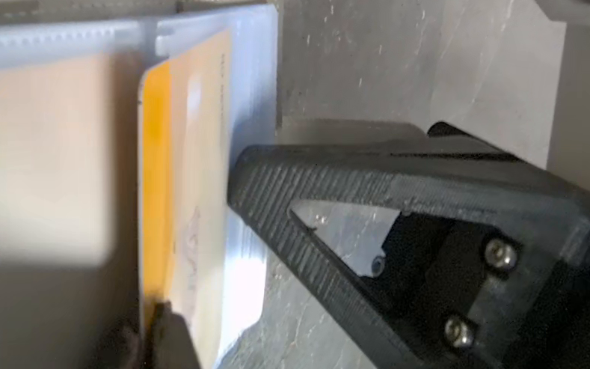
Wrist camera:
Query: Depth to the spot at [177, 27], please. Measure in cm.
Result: 10.5 centimeters
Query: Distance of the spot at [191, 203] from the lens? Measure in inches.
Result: 4.6 inches
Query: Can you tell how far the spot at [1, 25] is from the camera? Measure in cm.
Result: 6.5 centimeters
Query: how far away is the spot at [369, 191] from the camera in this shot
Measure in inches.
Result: 5.3 inches
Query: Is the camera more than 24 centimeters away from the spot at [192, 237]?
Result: no
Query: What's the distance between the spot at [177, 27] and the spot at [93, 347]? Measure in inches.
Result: 2.6 inches
